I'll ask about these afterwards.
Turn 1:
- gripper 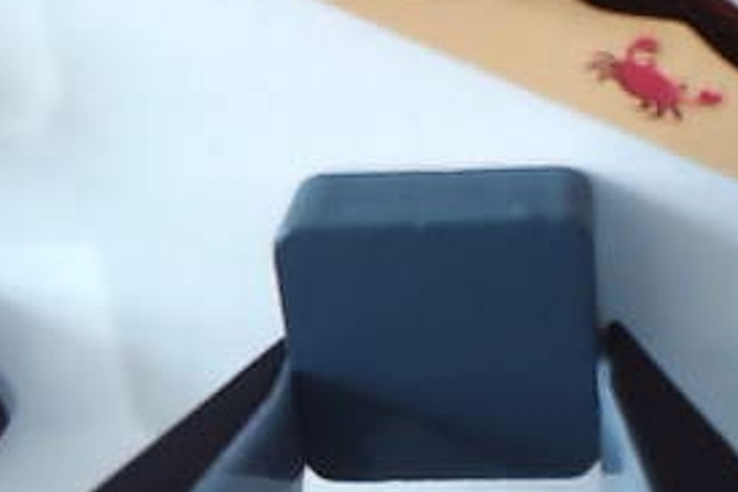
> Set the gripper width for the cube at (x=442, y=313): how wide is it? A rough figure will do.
My estimate is 3 centimeters.
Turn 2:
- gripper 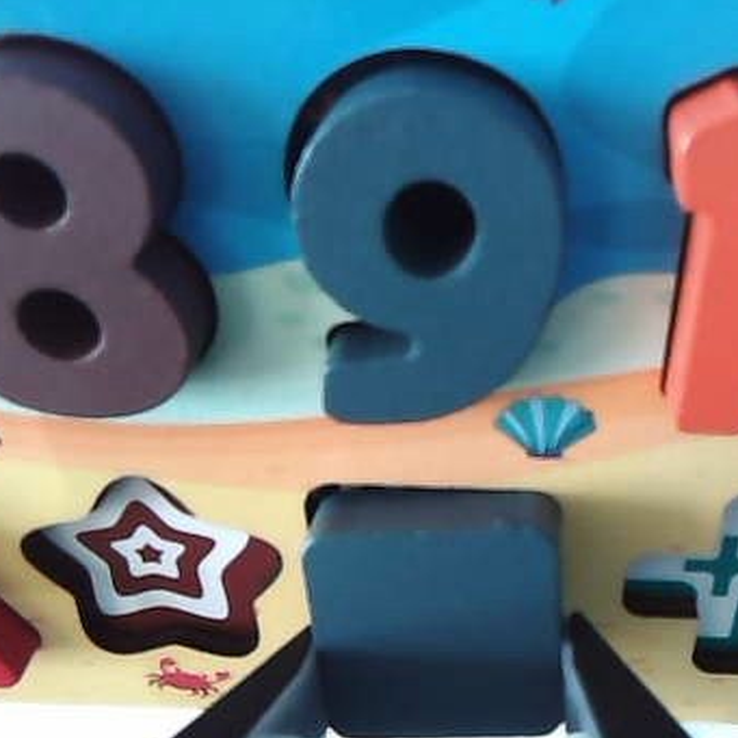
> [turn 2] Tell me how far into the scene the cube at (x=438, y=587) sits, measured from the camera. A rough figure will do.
About 12 centimeters.
